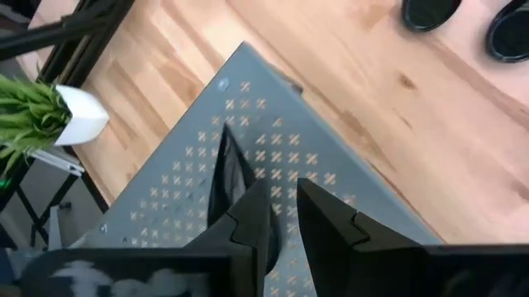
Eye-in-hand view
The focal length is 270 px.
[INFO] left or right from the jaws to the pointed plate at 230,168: left
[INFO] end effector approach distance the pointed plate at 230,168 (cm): 7
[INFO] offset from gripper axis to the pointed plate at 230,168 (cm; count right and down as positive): -3, 2
